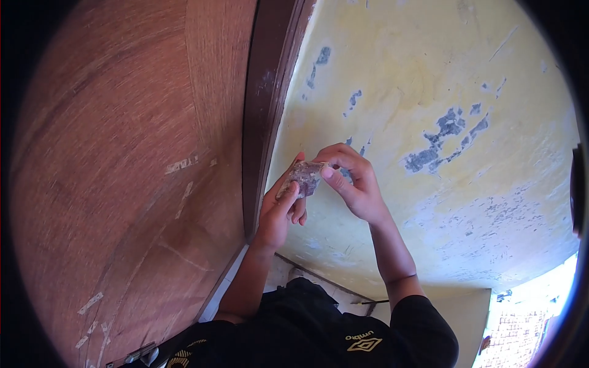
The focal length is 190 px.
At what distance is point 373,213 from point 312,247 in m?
0.713

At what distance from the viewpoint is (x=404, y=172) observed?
36.1 cm

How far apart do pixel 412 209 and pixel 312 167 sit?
1.067 feet

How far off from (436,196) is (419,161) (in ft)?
0.369

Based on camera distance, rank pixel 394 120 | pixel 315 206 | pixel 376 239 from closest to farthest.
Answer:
1. pixel 394 120
2. pixel 376 239
3. pixel 315 206

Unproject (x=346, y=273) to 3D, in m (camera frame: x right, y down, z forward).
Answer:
(0.296, 0.499, 1.045)

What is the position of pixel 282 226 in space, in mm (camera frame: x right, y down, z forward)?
(-24, 56, 294)

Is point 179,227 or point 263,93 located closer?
point 263,93

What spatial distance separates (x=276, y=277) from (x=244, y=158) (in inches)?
46.15

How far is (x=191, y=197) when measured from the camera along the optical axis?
13.77 inches

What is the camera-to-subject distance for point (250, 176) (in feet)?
1.835

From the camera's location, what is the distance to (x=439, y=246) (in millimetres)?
469

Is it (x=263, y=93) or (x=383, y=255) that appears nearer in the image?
(x=263, y=93)

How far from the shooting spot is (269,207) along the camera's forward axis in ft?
0.962

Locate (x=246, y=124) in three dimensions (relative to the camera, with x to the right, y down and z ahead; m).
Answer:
(-0.112, -0.146, 0.385)

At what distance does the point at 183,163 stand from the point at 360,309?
168.0cm

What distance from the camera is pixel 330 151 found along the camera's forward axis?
293 mm

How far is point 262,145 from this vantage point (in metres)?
0.420

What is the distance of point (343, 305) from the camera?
132.7 centimetres

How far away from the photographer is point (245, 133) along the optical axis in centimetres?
41.5

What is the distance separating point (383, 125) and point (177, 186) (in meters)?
0.389

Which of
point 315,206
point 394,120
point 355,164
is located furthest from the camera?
point 315,206
